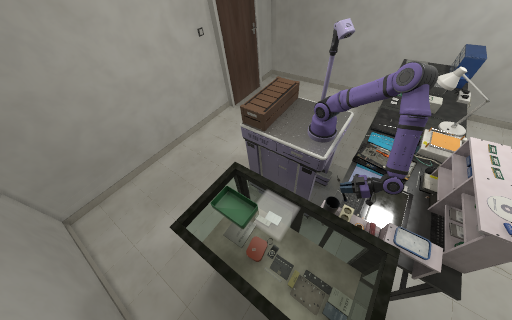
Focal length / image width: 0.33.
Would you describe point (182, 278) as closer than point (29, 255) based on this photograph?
No

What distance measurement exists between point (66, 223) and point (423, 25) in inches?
187.90

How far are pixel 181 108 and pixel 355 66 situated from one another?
2831mm

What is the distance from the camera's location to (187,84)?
2509 millimetres

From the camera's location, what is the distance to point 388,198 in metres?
1.139

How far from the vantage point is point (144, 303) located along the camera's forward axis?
1511 millimetres

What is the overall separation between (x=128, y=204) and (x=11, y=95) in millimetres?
1303

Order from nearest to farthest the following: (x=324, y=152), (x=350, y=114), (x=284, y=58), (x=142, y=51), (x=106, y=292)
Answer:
(x=324, y=152)
(x=350, y=114)
(x=106, y=292)
(x=142, y=51)
(x=284, y=58)

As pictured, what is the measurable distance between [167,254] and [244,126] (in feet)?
4.627

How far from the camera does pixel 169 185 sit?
2279 millimetres

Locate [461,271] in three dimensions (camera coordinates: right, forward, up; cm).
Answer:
(96.7, 87.1, -52.5)

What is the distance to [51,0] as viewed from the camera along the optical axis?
4.417ft

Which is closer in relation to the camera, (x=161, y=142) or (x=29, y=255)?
(x=29, y=255)

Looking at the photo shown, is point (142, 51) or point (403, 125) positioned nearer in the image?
point (403, 125)

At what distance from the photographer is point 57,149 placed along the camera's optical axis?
1.701m

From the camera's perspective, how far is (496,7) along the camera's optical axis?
1.933 meters

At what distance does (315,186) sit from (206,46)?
2.318 metres

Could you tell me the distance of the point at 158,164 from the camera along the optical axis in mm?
2528

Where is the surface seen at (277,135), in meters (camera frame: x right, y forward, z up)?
(0.153, 1.314, 0.174)

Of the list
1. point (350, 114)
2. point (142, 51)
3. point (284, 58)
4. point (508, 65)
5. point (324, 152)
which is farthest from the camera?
point (284, 58)

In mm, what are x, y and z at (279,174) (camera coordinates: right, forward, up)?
(204, 1606, -126)

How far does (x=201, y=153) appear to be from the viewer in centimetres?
260.3

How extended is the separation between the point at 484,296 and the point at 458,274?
101.9 cm
